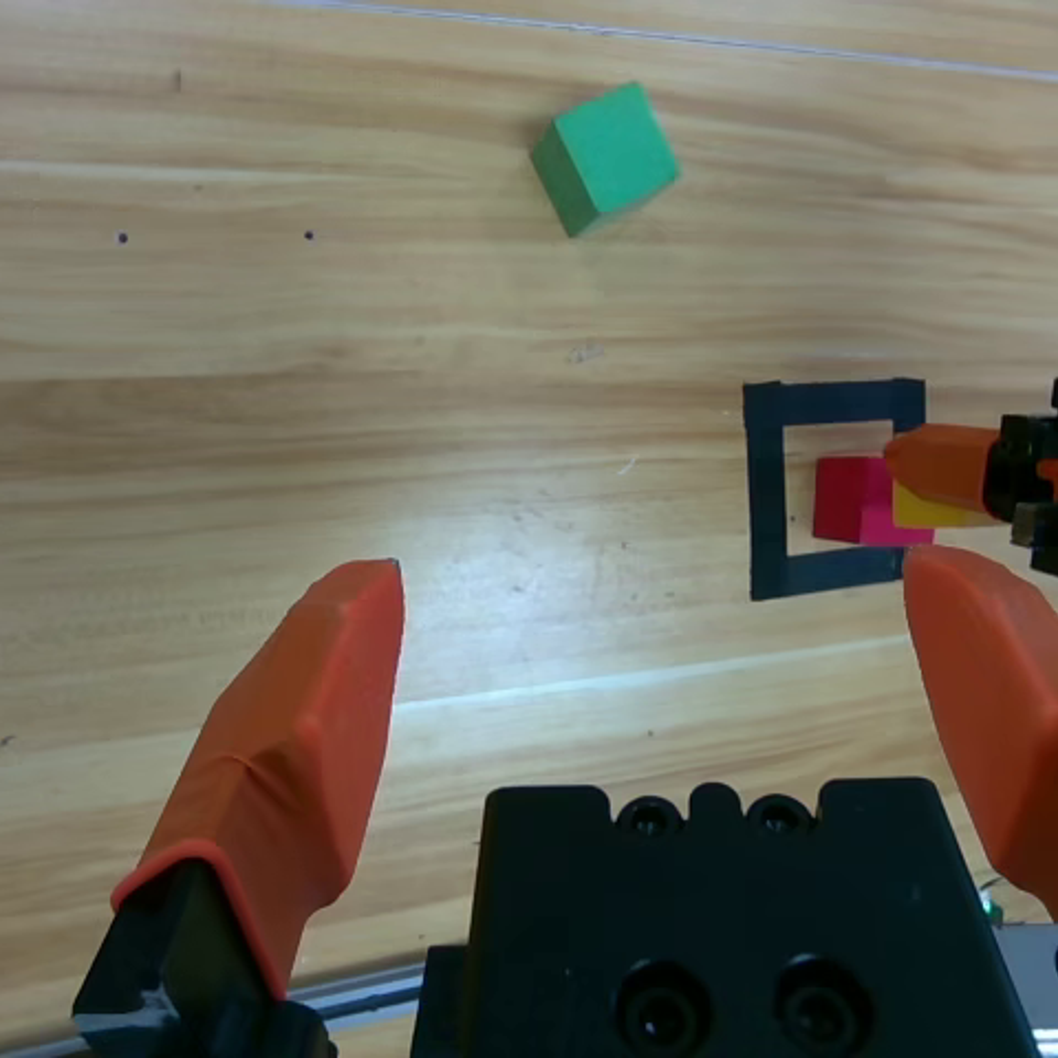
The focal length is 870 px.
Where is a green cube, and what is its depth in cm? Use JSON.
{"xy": [600, 159], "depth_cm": 33.5}
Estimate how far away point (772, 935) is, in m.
0.063
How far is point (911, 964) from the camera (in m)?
0.061
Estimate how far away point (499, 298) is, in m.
0.368
